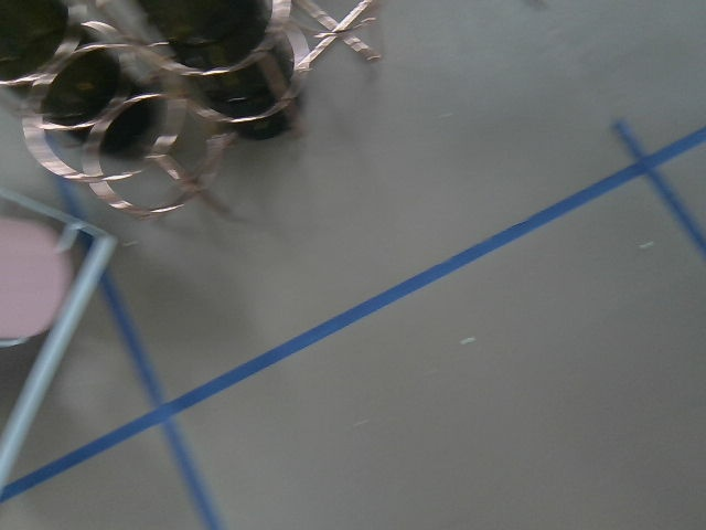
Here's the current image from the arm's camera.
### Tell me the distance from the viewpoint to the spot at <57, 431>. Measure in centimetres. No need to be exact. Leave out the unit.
37

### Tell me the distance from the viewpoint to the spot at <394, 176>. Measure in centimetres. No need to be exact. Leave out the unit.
39

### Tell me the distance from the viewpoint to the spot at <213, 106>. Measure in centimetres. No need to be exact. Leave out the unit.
36

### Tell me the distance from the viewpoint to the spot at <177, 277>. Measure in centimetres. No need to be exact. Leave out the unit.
38

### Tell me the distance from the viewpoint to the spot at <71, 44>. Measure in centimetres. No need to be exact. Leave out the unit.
32

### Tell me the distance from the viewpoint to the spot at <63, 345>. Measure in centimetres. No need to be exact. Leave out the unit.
38

